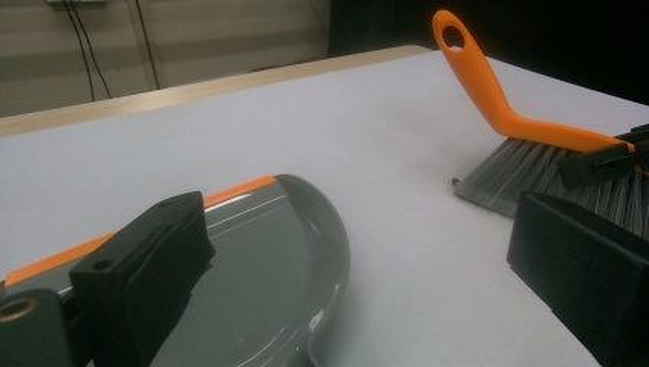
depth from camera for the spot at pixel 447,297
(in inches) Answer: 8.0 inches
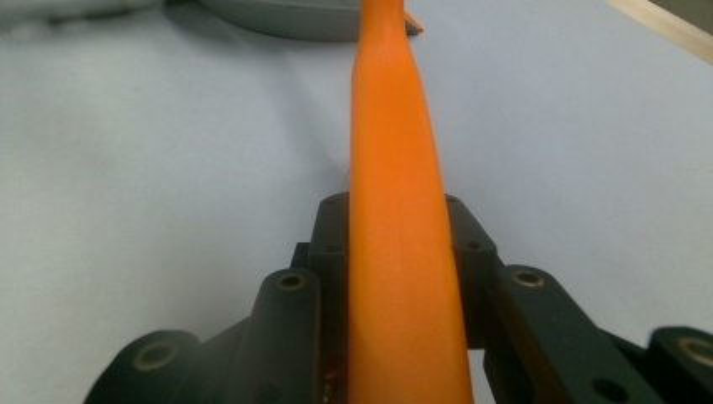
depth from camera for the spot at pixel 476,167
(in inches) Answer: 7.2 inches
